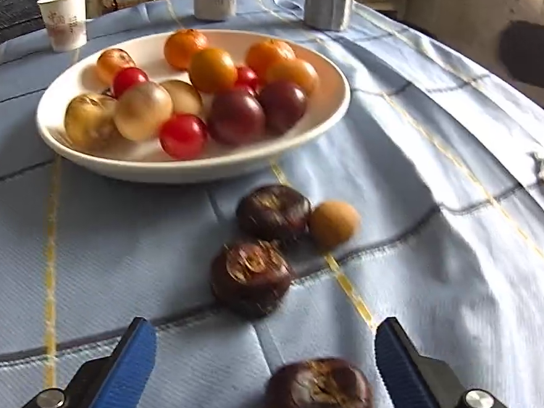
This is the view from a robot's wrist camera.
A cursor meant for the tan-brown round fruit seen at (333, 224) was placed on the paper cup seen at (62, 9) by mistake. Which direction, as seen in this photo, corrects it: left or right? Right
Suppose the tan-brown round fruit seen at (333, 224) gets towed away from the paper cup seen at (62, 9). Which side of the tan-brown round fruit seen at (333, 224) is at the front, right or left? Right
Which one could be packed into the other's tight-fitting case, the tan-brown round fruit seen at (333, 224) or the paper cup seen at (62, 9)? The tan-brown round fruit
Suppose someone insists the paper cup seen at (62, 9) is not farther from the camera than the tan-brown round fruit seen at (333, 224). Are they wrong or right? Wrong
